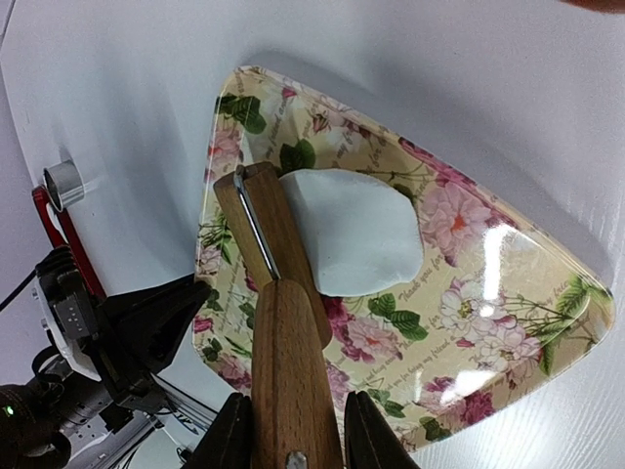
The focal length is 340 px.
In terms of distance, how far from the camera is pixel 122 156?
0.264 m

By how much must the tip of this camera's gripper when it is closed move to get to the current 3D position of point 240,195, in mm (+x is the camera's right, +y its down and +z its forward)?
(-30, -68, 47)

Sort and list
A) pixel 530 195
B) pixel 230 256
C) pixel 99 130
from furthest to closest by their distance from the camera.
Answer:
pixel 99 130 > pixel 230 256 > pixel 530 195

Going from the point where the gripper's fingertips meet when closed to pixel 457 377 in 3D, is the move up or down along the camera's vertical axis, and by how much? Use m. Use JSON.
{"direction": "down", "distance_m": 0.032}

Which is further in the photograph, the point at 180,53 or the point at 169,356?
the point at 169,356

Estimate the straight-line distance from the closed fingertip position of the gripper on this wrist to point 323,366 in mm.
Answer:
15

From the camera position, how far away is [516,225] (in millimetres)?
119

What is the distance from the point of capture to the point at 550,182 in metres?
0.106

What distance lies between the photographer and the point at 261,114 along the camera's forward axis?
0.165 m

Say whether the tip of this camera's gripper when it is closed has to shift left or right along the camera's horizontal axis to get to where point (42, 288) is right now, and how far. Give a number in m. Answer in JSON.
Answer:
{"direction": "left", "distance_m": 0.143}

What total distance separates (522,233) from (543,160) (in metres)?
0.032

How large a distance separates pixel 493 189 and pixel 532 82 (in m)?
0.046

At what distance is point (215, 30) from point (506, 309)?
205 millimetres

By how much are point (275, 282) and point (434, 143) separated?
0.290ft

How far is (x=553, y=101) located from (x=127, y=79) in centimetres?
26.6

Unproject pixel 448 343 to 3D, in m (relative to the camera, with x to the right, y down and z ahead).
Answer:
(0.077, 0.058, 0.164)

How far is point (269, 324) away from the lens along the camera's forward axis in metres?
0.119

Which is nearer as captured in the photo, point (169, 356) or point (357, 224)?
point (357, 224)

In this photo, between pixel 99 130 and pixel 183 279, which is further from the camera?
pixel 99 130

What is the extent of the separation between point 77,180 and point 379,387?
39.6cm

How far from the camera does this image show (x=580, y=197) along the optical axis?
10.0cm

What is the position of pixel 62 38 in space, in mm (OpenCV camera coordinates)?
(-253, -205, 246)

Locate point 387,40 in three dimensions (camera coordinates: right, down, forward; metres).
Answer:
(0.033, -0.077, 0.116)

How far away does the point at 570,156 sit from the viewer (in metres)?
0.097

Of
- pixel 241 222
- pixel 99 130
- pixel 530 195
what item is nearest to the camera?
pixel 530 195

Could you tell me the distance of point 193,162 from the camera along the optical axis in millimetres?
213

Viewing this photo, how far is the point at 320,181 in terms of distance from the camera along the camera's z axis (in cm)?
15.0
